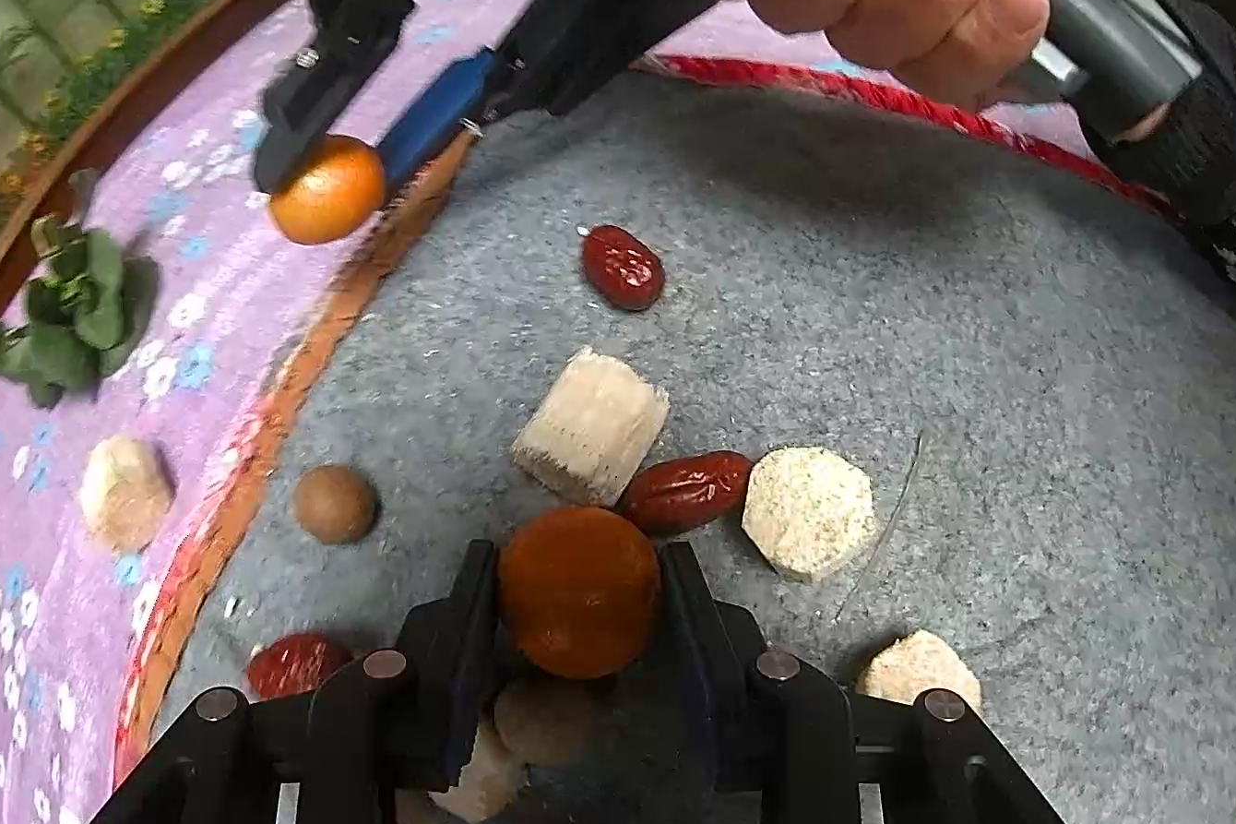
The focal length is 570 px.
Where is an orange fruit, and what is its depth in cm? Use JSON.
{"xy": [576, 574], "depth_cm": 10.1}
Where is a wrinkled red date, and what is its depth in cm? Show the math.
Position in the image: (622, 266)
Opposite edges: (598, 290), (645, 244)
Span in the image = √((645 − 598)² + (290 − 244)²) = 66 px
Actual span ≈ 1.9 cm
Depth = focal length × actual span / span in the image = 570 × 1.9 / 66 = 16.4 cm
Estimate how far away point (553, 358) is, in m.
0.16
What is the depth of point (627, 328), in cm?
16.3
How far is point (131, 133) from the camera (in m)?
0.80
